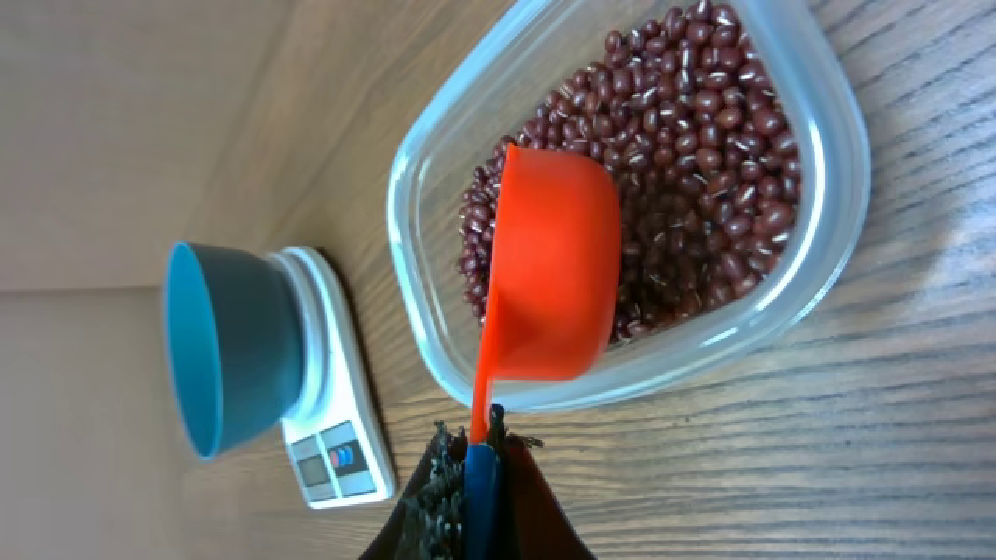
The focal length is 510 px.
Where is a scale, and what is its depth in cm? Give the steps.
Location: (333, 441)
Edge pixels: (282, 250), (351, 504)
Size in the image = sqrt((351 - 282)^2 + (504 - 250)^2) = 263 px
Actual size: about 20.9 cm
Distance = focal length * actual size / size in the image = 510 * 20.9 / 263 = 40.5 cm
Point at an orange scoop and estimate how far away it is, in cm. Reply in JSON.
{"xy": [554, 249], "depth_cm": 10.8}
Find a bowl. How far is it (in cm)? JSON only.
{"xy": [545, 39], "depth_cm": 15.8}
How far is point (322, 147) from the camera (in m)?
0.43
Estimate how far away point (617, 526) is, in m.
0.23
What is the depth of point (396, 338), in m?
0.36
